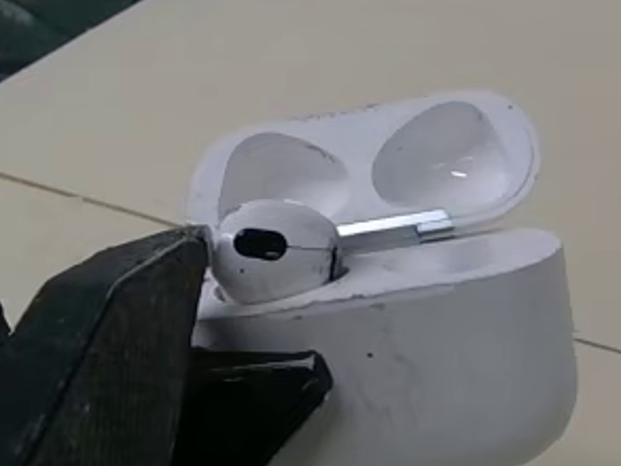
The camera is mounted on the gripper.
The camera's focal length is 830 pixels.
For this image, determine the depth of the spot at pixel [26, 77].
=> ~70.9 cm
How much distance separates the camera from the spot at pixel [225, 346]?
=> ~11.5 cm
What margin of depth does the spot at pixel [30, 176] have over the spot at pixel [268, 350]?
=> ~43.4 cm
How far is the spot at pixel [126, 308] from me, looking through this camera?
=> ~8.0 cm
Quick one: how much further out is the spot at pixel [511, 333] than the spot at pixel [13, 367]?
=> ~3.4 cm
